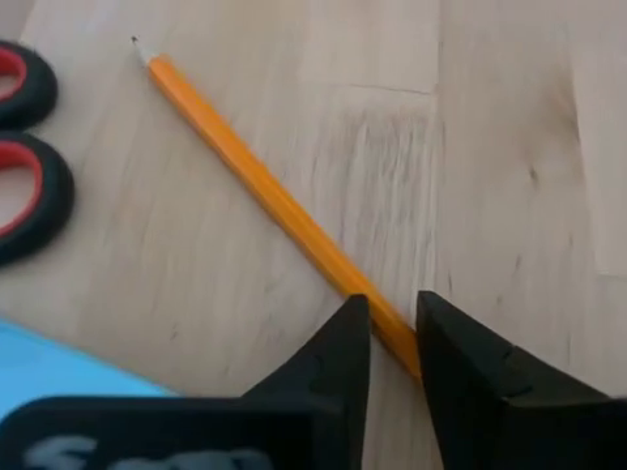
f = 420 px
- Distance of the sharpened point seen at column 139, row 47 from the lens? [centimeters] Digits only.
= 12.9
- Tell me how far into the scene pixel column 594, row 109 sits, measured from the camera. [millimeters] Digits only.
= 121
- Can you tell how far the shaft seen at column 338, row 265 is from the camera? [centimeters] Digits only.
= 10.6
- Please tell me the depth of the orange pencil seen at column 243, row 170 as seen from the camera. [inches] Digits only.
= 4.5
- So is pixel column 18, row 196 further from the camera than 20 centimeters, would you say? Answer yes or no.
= No.
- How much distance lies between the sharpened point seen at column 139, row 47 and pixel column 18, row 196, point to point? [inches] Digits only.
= 2.1
